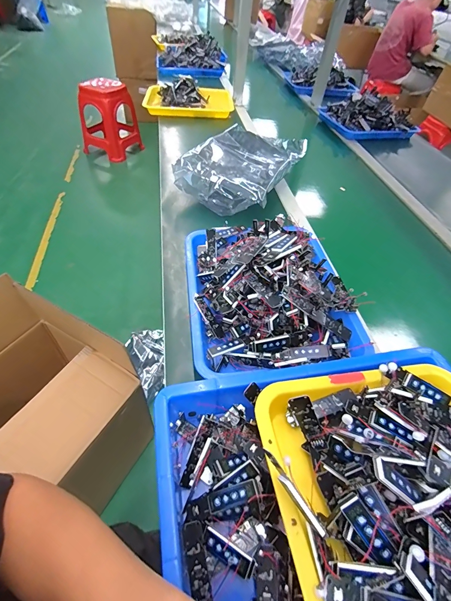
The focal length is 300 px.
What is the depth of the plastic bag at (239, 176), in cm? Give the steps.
Endpoints: (177, 159), (302, 158)
Physical size ~ 32.7 cm
Apparent size = sqrt((302 - 177)**2 + (159 - 158)**2) = 125 px
Distance from the camera = focal length * physical size / apparent size = 300 * 32.7 / 125 = 78.5 cm
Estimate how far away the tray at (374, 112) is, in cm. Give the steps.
Endpoints: (319, 116), (405, 114)
Physical size ~ 32.8 cm
Apparent size = sqrt((405 - 319)**2 + (116 - 114)**2) = 86 px
Distance from the camera = focal length * physical size / apparent size = 300 * 32.8 / 86 = 114.4 cm
